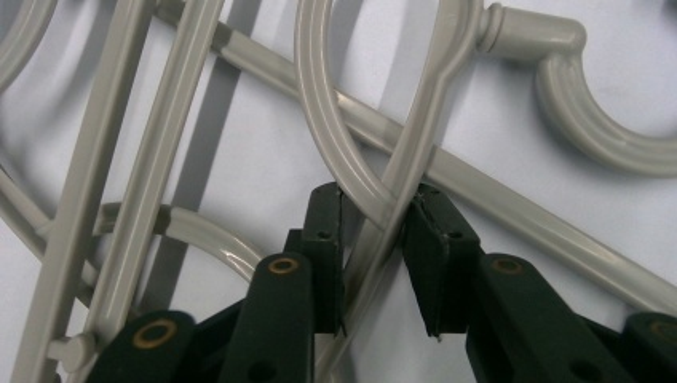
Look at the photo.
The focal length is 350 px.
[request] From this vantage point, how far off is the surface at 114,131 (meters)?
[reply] about 0.094 m
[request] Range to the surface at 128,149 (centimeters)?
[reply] about 12.2 cm
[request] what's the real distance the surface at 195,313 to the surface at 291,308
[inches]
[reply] about 2.2 in
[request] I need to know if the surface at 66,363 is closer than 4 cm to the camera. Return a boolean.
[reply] false
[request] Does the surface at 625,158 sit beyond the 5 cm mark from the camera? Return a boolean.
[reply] true
